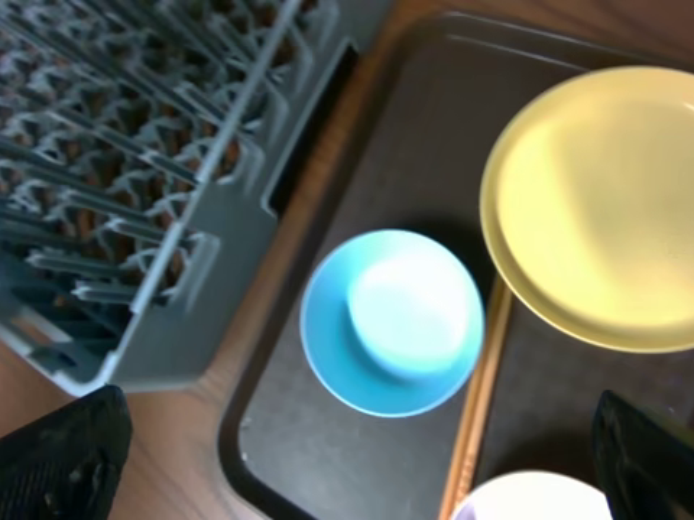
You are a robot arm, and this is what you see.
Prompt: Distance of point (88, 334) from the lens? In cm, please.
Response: 39.0 centimeters

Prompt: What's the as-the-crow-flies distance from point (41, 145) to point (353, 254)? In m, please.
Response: 0.346 meters

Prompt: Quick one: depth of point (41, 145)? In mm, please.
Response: 459 millimeters

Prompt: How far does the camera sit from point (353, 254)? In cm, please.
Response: 33.4 centimeters

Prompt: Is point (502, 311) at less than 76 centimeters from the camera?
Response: Yes

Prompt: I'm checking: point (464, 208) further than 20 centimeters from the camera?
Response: Yes

